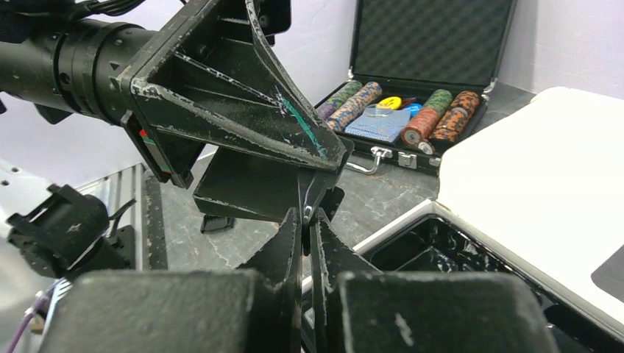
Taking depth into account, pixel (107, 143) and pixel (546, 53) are 0.841 m apart.
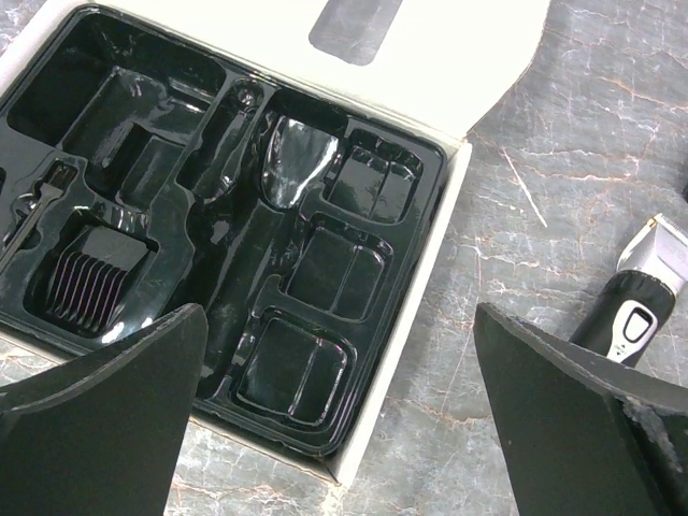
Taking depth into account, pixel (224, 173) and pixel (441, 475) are 0.224 m apart.
